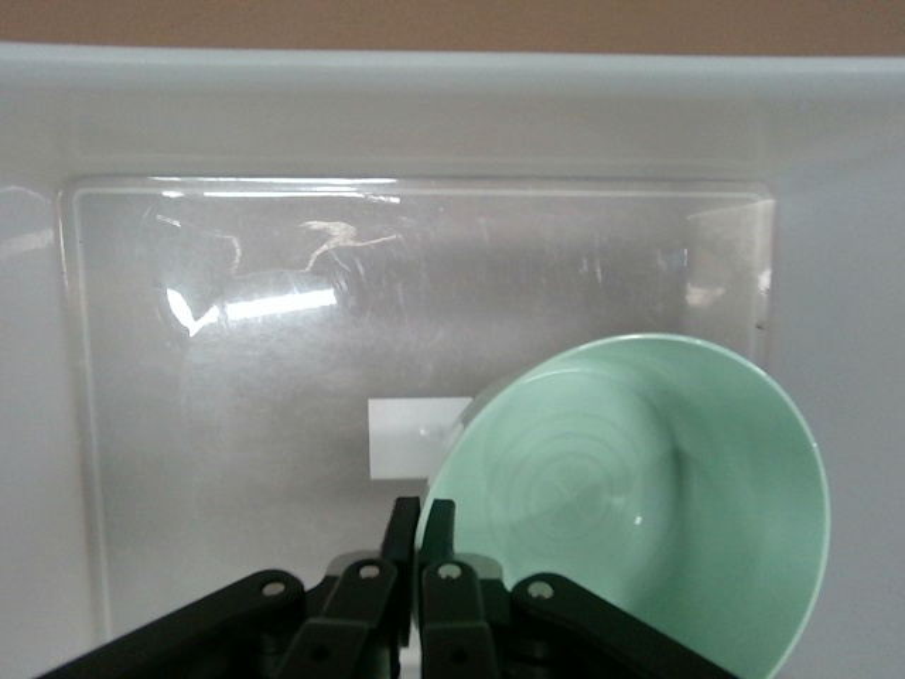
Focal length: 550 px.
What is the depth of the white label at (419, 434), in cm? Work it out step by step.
Real size ≈ 3.6 cm
Edge pixels: (419, 398), (419, 478)
Size in the image = 478 - 398 = 80 px
Depth = focal length · real size / size in the image = 550 · 3.6 / 80 = 24.8 cm
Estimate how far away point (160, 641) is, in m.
0.09
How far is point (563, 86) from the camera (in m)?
0.14
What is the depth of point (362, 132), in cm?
17.2
